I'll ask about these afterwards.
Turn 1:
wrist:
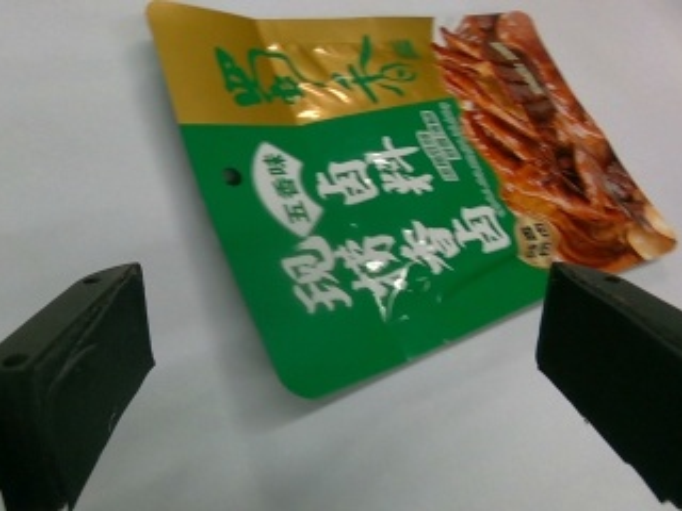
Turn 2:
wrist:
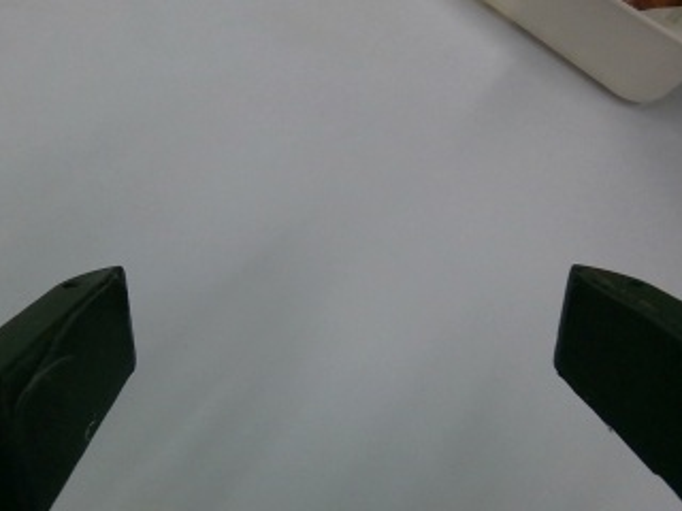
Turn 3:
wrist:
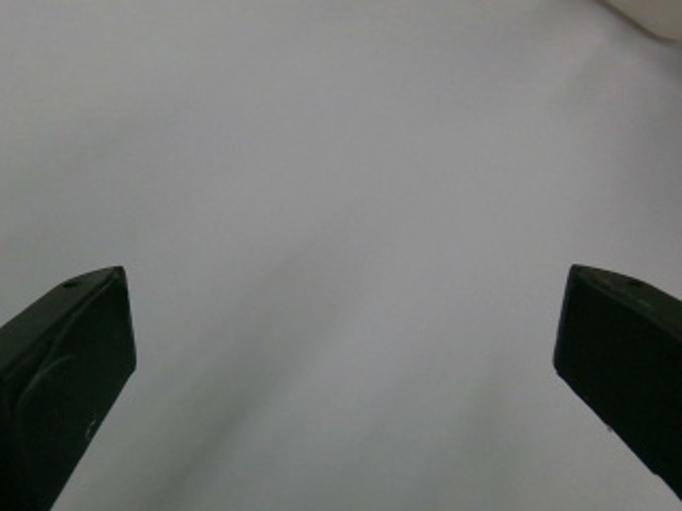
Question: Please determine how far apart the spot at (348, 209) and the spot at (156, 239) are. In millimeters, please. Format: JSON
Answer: {"result_mm": 77}

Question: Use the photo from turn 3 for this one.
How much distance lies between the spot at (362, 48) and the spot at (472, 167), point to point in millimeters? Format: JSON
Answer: {"result_mm": 84}

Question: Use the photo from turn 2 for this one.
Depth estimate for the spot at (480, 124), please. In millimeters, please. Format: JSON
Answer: {"result_mm": 277}

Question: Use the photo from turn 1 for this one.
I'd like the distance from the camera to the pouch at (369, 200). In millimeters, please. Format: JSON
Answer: {"result_mm": 181}

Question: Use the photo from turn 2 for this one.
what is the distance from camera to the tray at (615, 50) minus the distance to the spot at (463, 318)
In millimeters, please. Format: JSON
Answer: {"result_mm": 79}

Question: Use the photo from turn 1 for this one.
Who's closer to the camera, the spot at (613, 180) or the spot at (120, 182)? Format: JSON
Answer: {"result": "spot at (120, 182)"}

